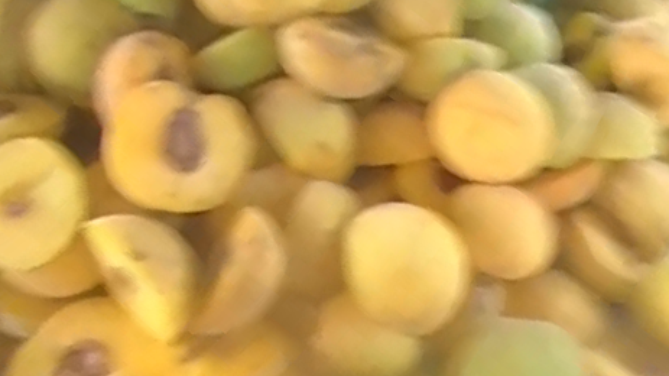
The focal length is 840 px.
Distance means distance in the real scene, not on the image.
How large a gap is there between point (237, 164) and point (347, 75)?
0.252 ft

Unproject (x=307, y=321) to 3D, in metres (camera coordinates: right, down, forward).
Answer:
(-0.014, 0.068, 0.431)

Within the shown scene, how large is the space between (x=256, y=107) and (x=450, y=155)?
110 millimetres

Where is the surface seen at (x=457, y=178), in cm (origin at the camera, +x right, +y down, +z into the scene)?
(7.2, -0.5, 48.9)

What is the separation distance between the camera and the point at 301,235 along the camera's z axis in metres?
0.436

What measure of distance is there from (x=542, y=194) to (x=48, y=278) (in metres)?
0.285

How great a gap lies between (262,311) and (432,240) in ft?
0.314

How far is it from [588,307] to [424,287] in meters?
0.123

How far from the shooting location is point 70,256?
0.454 meters

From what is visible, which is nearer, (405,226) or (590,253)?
(405,226)

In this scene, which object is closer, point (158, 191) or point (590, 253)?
point (158, 191)

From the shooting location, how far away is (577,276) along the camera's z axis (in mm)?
493

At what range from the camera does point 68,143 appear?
0.504 m

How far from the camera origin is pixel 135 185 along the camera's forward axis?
0.434 m

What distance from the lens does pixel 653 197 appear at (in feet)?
1.646

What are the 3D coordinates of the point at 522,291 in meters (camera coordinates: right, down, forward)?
(0.108, 0.059, 0.478)

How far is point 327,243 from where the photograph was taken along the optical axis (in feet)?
1.442

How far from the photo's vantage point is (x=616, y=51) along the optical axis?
51.4 cm

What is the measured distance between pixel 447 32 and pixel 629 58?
0.117 meters

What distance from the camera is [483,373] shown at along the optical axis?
41.3cm
